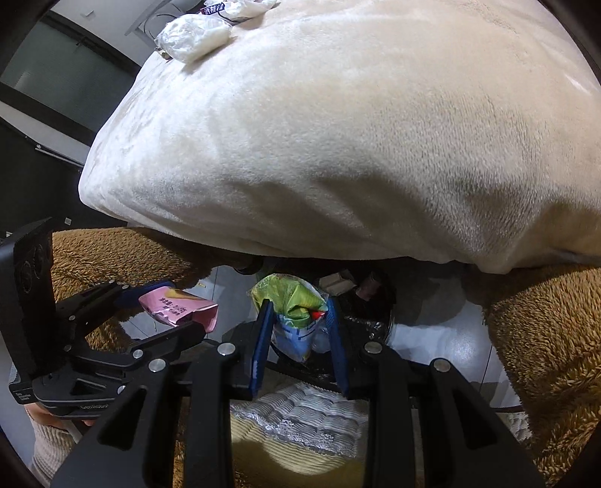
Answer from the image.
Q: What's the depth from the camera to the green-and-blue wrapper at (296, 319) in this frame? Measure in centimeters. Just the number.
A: 10.9
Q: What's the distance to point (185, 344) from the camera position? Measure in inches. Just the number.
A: 5.0
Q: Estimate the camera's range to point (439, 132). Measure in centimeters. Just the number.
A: 6.7
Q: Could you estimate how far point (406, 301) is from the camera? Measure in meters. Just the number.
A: 0.456
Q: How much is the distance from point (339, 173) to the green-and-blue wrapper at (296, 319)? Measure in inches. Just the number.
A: 2.8
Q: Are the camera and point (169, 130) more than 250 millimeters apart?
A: no
